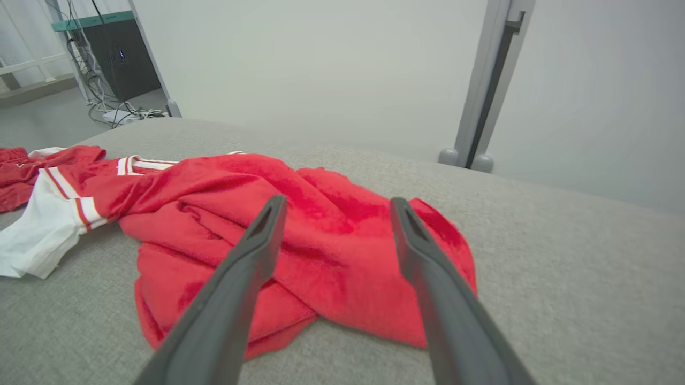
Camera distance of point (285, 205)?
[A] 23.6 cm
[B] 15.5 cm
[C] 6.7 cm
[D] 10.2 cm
[D]
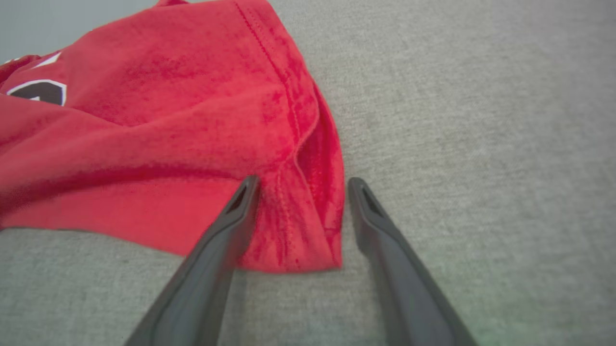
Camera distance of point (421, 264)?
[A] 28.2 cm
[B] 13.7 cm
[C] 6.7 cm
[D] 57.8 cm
[C]
